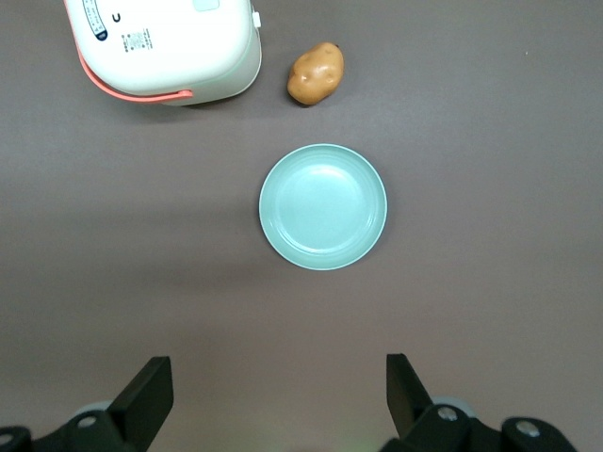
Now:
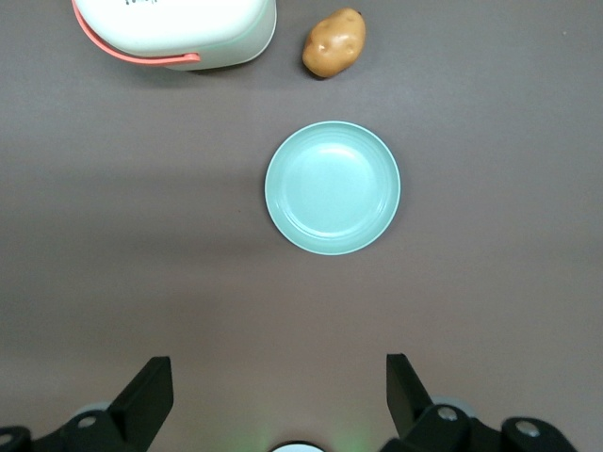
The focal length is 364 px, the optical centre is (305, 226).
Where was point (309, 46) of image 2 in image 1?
[293, 78]
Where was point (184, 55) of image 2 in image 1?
[178, 92]
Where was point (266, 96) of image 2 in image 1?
[256, 125]
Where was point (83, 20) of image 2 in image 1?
[87, 66]
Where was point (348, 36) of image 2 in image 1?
[327, 66]
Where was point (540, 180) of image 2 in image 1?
[519, 187]
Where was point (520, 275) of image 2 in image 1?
[510, 280]
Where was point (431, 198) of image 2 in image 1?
[417, 210]
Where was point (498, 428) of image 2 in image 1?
on the gripper
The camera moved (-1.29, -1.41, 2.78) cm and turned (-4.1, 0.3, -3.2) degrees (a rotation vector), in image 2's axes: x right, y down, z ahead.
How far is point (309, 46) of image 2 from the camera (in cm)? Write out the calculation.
Same point in image 1: (293, 78)
Lens distortion: small
With the camera's turn undone = (293, 78) rotated by (4.1, -0.3, 3.2) degrees = (300, 46)
Disparity in x = 300 - 309 = -9 px, too small to triangulate
Depth by eye ≈ 46.4 cm
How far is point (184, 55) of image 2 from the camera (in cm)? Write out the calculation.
Same point in image 1: (178, 92)
Lens distortion: small
With the camera's turn undone = (178, 92) rotated by (4.1, -0.3, 3.2) degrees = (181, 54)
Disparity in x = 181 - 184 = -3 px, too small to triangulate
Depth by eye ≈ 38.3 cm
